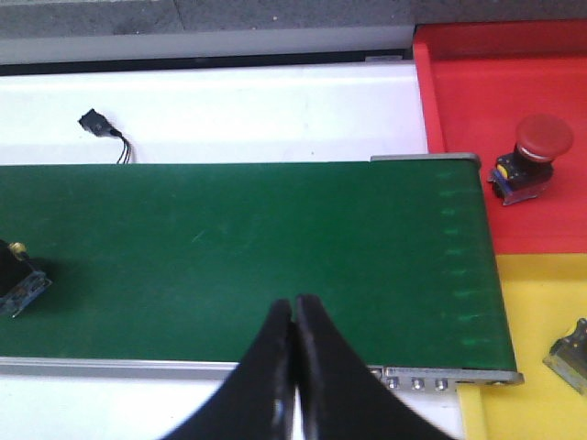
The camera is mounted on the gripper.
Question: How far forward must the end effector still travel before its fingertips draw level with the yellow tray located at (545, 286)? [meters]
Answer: 0.194m or so.

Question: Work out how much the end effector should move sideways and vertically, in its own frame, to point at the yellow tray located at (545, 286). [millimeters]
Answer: Shift 187mm right and 100mm down.

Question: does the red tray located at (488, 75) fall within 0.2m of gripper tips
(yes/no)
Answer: No.

